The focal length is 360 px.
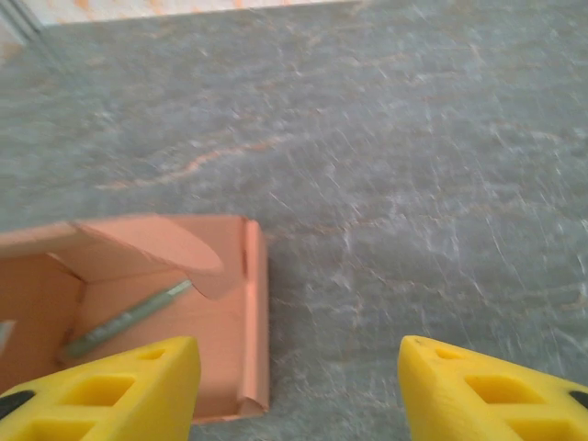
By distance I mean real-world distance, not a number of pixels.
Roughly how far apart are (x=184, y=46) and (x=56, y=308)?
0.359 m

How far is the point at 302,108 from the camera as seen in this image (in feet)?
1.108

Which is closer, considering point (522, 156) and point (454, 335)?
point (454, 335)

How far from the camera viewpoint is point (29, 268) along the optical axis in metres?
0.225

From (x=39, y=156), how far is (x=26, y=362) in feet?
0.862

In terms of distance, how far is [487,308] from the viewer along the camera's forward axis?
0.666 feet

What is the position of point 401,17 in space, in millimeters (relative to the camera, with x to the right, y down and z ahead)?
(113, -218, 389)

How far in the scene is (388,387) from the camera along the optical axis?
0.191 meters

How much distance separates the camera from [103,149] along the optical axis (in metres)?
0.372

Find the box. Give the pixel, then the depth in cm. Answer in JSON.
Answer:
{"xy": [220, 312], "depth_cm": 23.7}

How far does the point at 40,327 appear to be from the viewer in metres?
0.226

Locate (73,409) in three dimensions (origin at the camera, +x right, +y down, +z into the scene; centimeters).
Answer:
(-3.7, 3.2, 5.9)

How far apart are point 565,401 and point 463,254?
174mm

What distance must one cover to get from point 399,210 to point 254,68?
0.245 meters

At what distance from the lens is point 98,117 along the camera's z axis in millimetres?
409

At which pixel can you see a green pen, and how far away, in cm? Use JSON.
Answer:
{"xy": [124, 319], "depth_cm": 24.3}

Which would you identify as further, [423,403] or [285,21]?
[285,21]

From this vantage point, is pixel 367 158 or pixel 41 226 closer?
pixel 367 158

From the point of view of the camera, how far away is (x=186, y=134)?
1.163 feet
